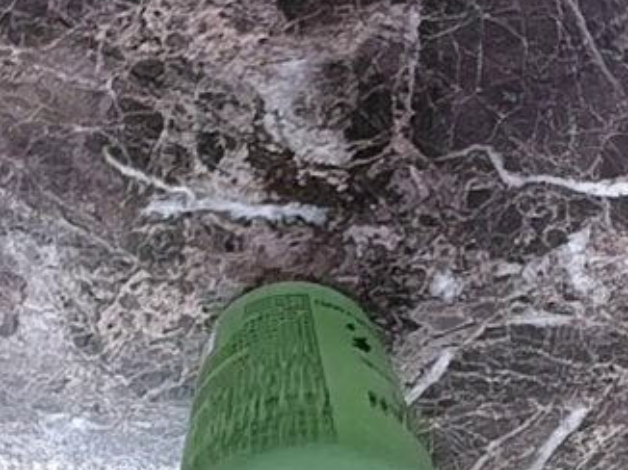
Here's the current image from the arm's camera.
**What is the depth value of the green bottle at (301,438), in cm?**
10.0

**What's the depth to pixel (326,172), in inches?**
6.8

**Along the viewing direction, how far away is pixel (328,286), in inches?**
7.1

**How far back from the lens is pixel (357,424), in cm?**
10.7

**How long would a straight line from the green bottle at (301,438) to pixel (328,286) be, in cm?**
8.1

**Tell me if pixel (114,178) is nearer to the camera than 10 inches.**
Yes

